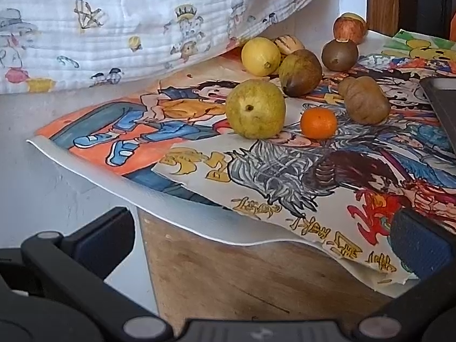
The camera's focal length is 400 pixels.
The lemon at (260, 57) has a width of 53 mm.
A grasp on the brown fruit at (365, 100) requires a jaw opening of about 40 mm.
distance from the lemon at (260, 57) to the brown fruit at (365, 100) is roughly 210 mm
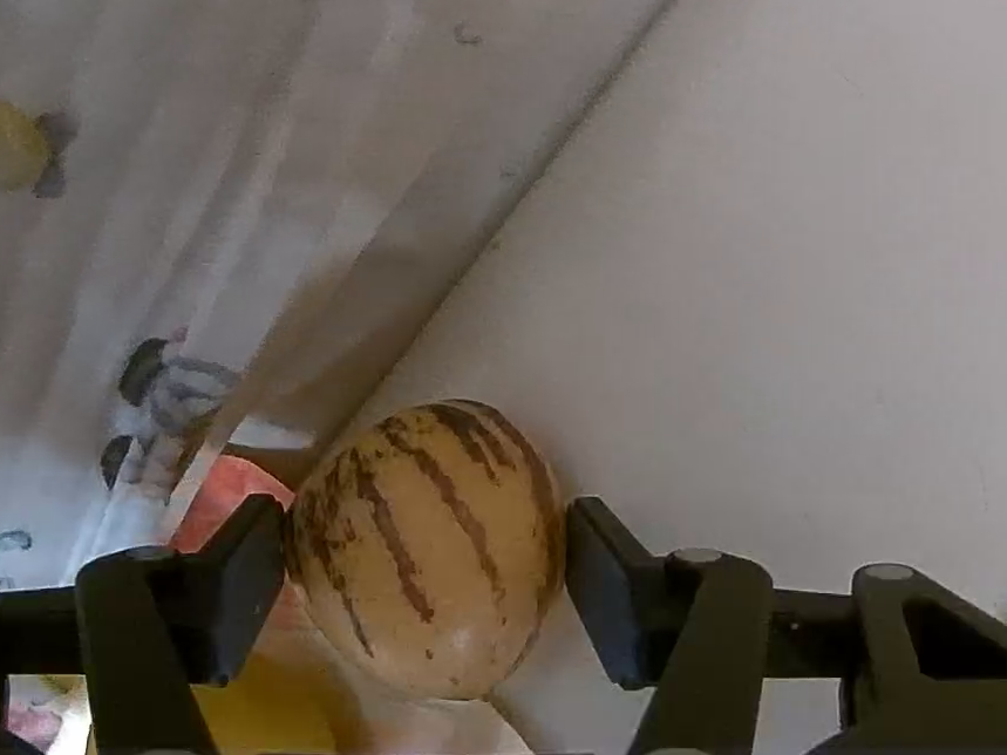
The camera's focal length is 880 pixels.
The yellow fruit at (424, 539) has a width of 43 mm.
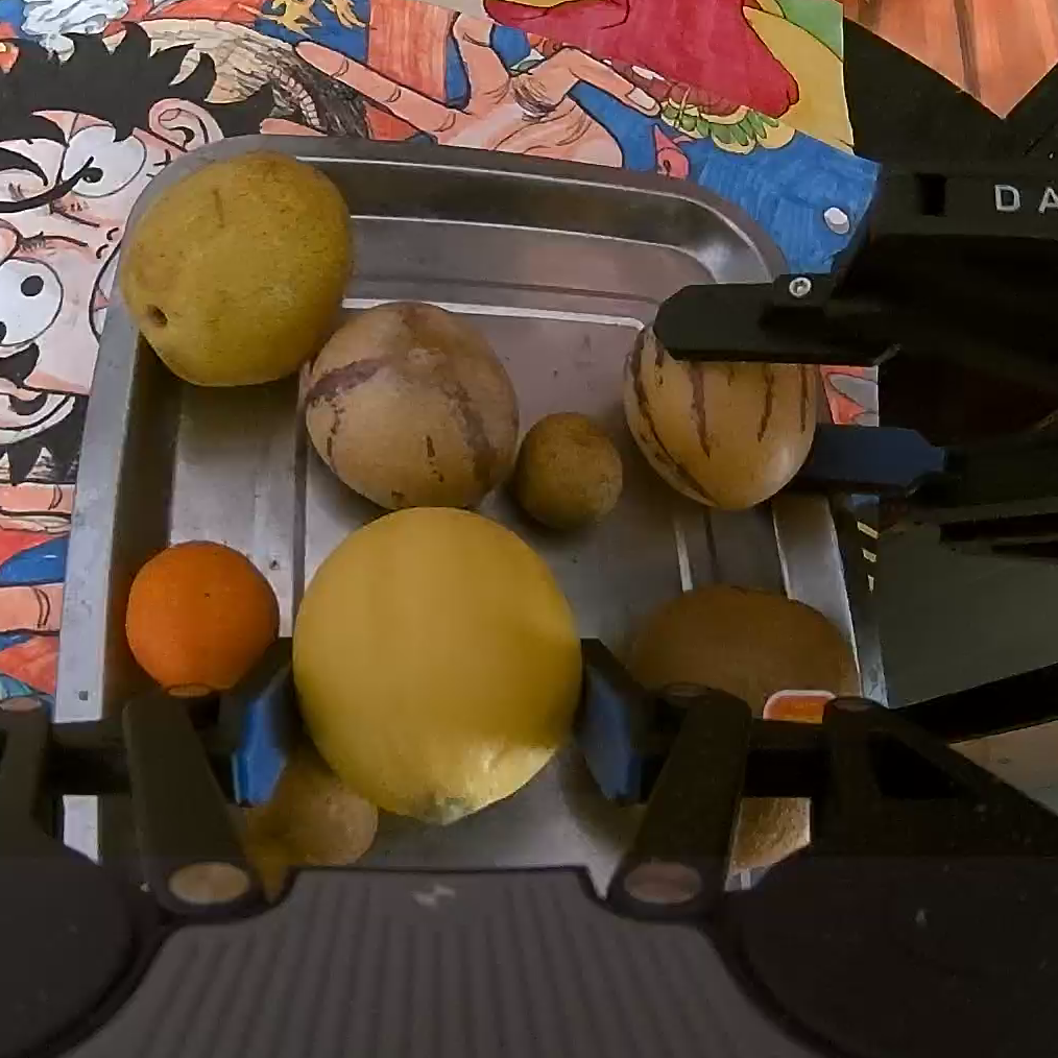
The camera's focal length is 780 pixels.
The yellow-green fruit at (432, 648) has a width of 48 mm.
